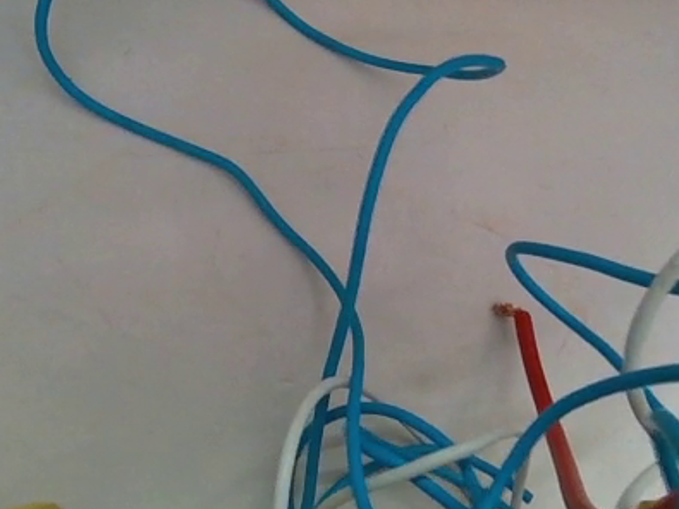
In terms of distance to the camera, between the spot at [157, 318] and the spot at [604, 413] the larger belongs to the spot at [604, 413].
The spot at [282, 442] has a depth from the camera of 11 cm.
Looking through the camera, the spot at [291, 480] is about 11 cm away.
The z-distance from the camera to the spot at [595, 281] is 14 cm.
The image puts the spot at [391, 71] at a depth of 14 cm.
